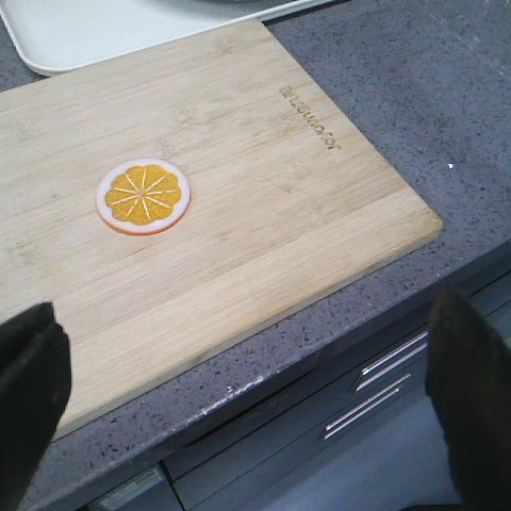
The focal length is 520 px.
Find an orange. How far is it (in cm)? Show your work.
Location: (145, 194)
Endpoints: (97, 196), (190, 196)
Size in pixels = 190 − 97 = 93 px
Actual size ≈ 5.6 cm
Distance = focal length × actual size ÷ size in pixels = 520 × 5.6 ÷ 93 = 31.3 cm
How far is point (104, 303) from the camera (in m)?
0.287
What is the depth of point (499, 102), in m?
0.409
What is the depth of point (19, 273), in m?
0.294
